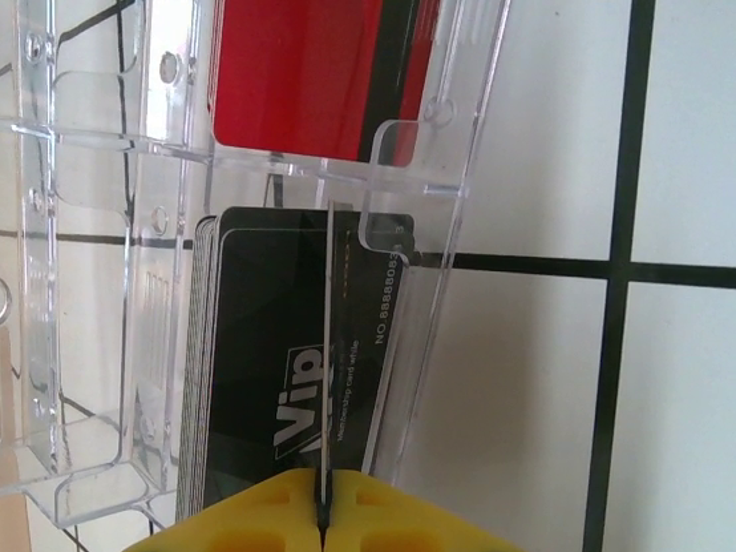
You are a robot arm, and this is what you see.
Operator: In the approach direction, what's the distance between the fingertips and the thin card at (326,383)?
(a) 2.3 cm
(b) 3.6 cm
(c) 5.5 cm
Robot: b
